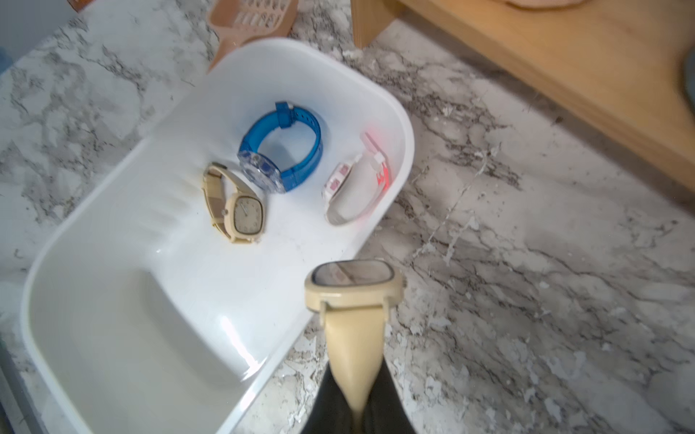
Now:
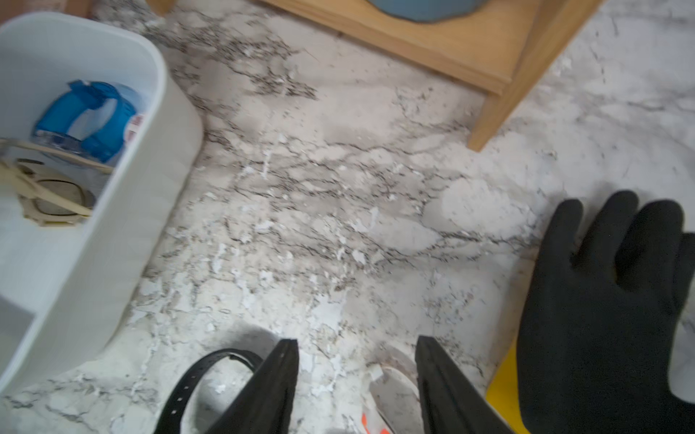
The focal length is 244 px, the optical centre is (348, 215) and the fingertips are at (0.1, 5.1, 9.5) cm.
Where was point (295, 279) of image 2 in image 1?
[467, 404]
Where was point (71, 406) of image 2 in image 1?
out of view
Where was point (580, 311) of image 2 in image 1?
out of view
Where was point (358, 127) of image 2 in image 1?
[569, 240]
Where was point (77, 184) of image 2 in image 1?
[260, 202]
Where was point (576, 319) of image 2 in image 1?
out of view
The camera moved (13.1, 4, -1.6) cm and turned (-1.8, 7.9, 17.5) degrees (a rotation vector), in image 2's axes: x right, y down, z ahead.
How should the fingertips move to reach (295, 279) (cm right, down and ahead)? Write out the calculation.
Match in image 1: (467, 404)
Lens distortion: small
Without the rotation = (467, 404) rotated by (1.8, -7.9, -17.5) degrees = (471, 345)
Shift in x = 471 - 295 = 176 px
Pixels from centre = 471 - 348 = 123 px
Depth = (focal length * move right - pixels from centre * move ahead) / shift = (244 * 13.1 - 123 * (-1.6)) / 176 = (3196.4 - (-196.8)) / 176 = 3393.2 / 176 = 19.3 cm
Right of the camera ~ -4.2 cm
Down from the camera ~ 4.7 cm
Offset = (right, down, depth) - fingertips = (-4.2, 4.7, 19.3) - (0.1, 5.1, 9.5) = (-4.3, -0.4, 9.8) cm
Between the fingers? no
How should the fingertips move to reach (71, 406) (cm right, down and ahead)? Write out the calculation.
Match in image 1: out of view, so can't triangulate
Depth by eye ~ 18.0 cm
Right of the camera ~ -20.5 cm
Down from the camera ~ 13.2 cm
Offset = (right, down, depth) - fingertips = (-20.5, 13.2, 18.0) - (0.1, 5.1, 9.5) = (-20.6, 8.1, 8.5) cm
Between the fingers? no
